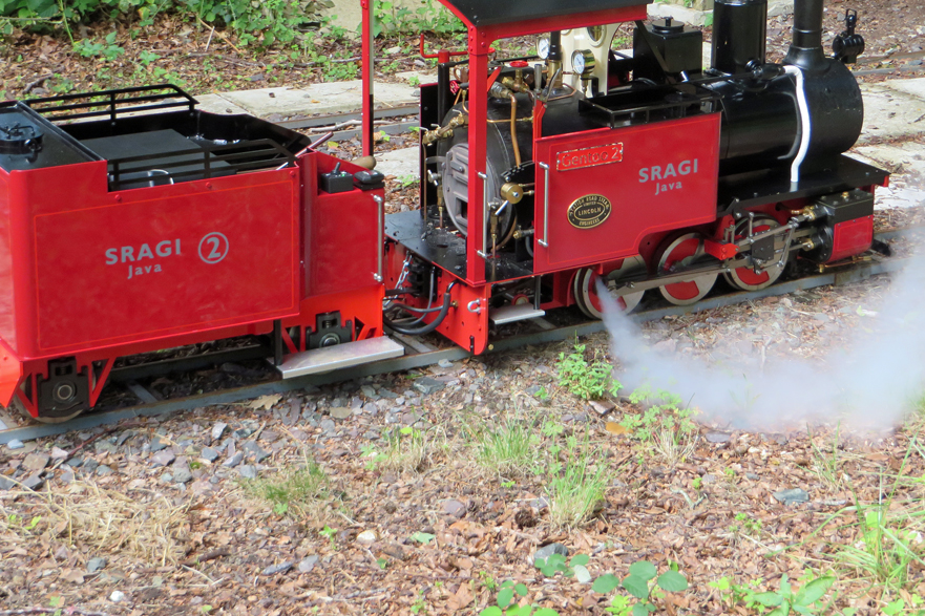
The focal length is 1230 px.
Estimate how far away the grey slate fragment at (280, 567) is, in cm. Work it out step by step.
Opposite edges: (262, 573), (293, 564)
Actual size ~ 13.6 cm
Apparent size = sqrt((293 - 262)**2 + (573 - 564)**2) = 32 px
Distance from the camera = focal length * actual size / apparent size = 1230 * 13.6 / 32 = 522.8 cm
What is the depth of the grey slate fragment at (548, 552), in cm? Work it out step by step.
Opposite edges: (532, 556), (567, 548)
Actual size ~ 15.1 cm
Apparent size = sqrt((567 - 532)**2 + (556 - 548)**2) = 36 px
Distance from the camera = focal length * actual size / apparent size = 1230 * 15.1 / 36 = 515.9 cm
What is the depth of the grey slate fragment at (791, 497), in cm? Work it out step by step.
Opposite edges: (775, 498), (808, 494)
Actual size ~ 15.1 cm
Apparent size = sqrt((808 - 775)**2 + (498 - 494)**2) = 33 px
Distance from the camera = focal length * actual size / apparent size = 1230 * 15.1 / 33 = 562.8 cm
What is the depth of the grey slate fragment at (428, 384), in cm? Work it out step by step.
Opposite edges: (412, 381), (444, 388)
Actual size ~ 17.4 cm
Apparent size = sqrt((444 - 412)**2 + (388 - 381)**2) = 33 px
Distance from the camera = focal length * actual size / apparent size = 1230 * 17.4 / 33 = 648.5 cm
